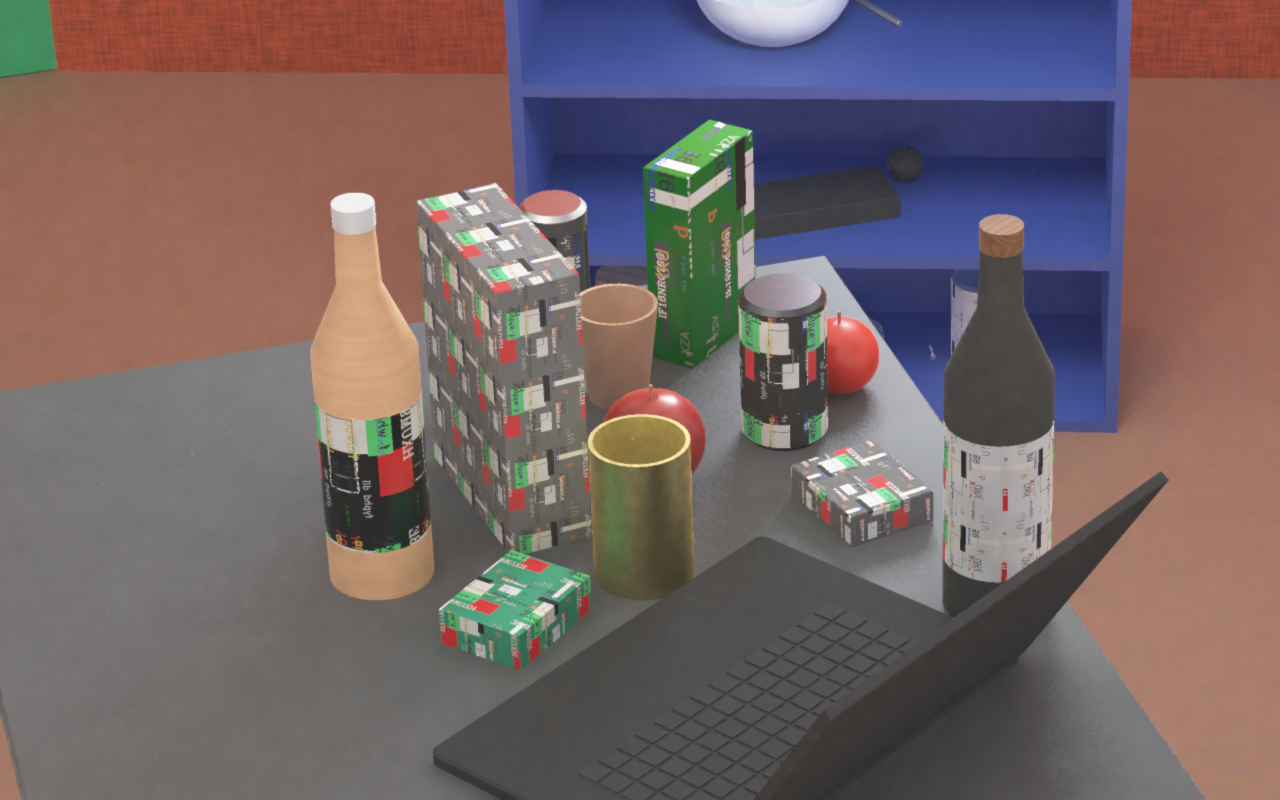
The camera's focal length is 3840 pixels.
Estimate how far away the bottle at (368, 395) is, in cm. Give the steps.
Real span ≈ 7.5 cm
Opposite edges: (314, 400), (421, 392)
Apparent span = √((421 − 314)² + (400 − 392)²) = 107 px
Depth = focal length × real span / apparent span = 3840 × 7.5 / 107 = 269.2 cm
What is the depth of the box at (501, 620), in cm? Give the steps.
Real span ≈ 9.6 cm
Opposite edges: (466, 651), (564, 567)
Apparent span = √((564 − 466)² + (651 − 567)²) = 129 px
Depth = focal length × real span / apparent span = 3840 × 9.6 / 129 = 285.8 cm
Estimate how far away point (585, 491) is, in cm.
280.0
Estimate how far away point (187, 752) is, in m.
2.60
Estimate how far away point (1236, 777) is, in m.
3.82
